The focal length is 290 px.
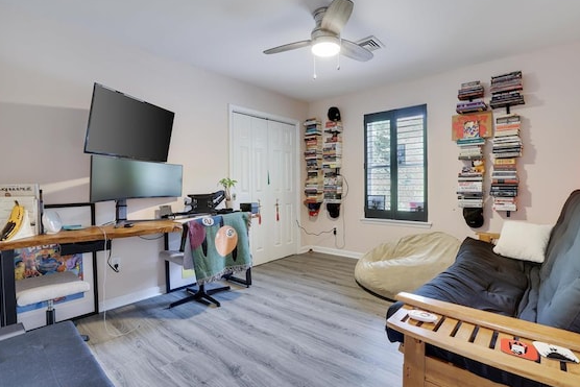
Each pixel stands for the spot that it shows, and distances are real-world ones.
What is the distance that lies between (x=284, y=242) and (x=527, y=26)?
3754mm

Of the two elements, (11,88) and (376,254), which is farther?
(376,254)

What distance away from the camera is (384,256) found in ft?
11.3

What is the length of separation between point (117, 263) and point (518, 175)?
4.13 metres

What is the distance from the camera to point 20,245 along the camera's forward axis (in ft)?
6.15

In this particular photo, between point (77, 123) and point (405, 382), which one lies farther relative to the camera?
point (77, 123)

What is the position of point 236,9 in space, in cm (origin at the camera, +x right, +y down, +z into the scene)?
(-40, -141, 223)

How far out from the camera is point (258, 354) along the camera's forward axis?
2.00 m

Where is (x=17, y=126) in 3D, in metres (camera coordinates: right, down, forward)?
(-2.05, -0.51, 2.33)

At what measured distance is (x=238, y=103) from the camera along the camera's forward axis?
12.5 ft

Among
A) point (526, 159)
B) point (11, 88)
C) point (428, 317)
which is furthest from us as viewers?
point (526, 159)

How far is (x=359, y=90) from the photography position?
13.8ft

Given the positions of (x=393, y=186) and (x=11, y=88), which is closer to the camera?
(x=11, y=88)

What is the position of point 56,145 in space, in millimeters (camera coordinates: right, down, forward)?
(-1891, -396, 2510)

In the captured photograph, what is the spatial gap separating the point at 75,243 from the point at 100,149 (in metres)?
0.73

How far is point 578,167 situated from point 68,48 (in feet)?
15.6

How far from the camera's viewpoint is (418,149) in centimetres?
374

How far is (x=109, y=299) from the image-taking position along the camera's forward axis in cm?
279

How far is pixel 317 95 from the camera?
445cm

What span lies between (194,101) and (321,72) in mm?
1521

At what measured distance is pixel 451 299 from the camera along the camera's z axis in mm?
1436

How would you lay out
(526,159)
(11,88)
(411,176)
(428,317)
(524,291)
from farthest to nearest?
(411,176), (526,159), (11,88), (524,291), (428,317)

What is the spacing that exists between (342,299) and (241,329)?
3.29 feet
